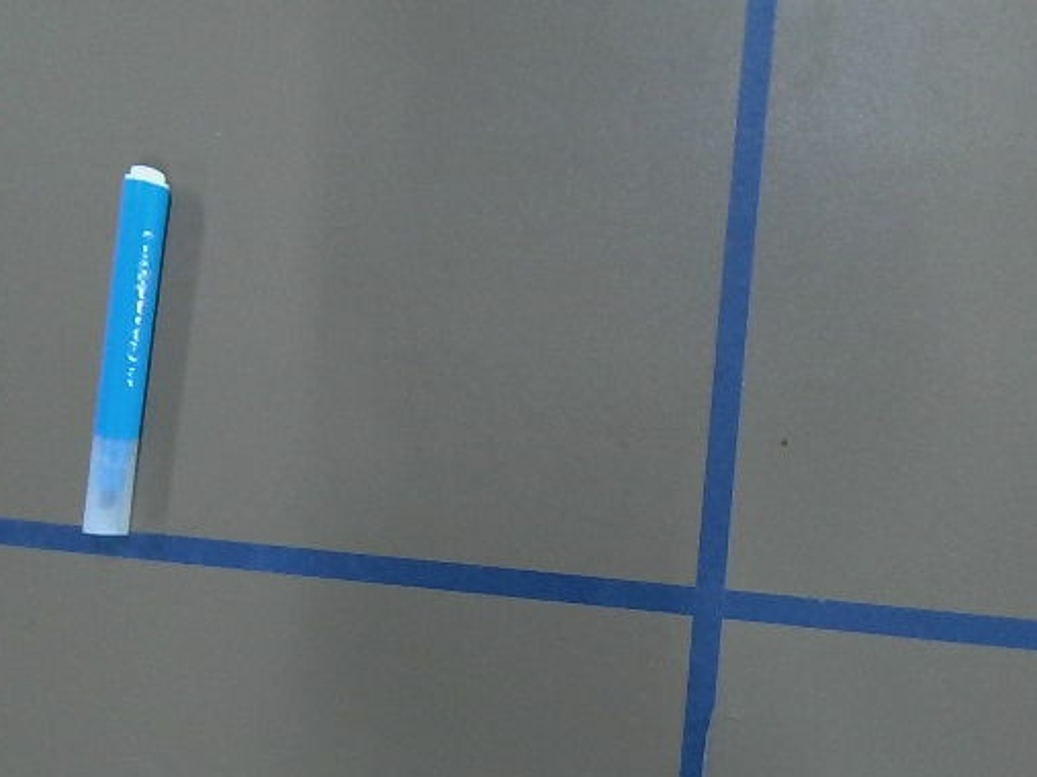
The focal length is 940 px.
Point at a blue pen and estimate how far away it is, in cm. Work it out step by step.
Pixel: (144, 201)
Endpoints: (103, 535), (149, 167)
Size in pixels = √((149 − 103)² + (535 − 167)²) = 371 px
Actual size ≈ 13.4 cm
Depth = focal length × actual size ÷ size in pixels = 940 × 13.4 ÷ 371 = 34.0 cm
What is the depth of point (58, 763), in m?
0.35
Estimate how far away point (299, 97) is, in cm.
34.6
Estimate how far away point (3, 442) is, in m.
0.35
